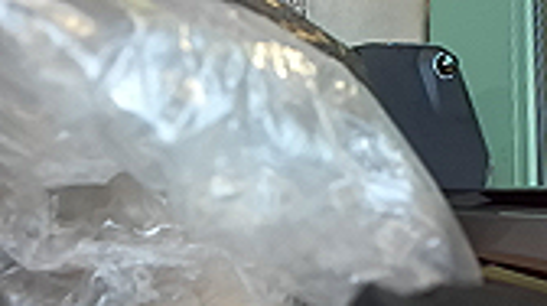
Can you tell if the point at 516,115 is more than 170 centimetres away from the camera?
No.
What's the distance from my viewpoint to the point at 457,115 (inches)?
Roughly 23.0 inches.
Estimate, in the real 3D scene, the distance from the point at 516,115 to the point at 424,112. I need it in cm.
That's roughly 32.6 centimetres.
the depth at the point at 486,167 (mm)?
I'd estimate 584 millimetres.
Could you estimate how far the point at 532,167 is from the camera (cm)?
69.3 centimetres from the camera.
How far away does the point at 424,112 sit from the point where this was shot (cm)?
Its depth is about 56.7 centimetres.
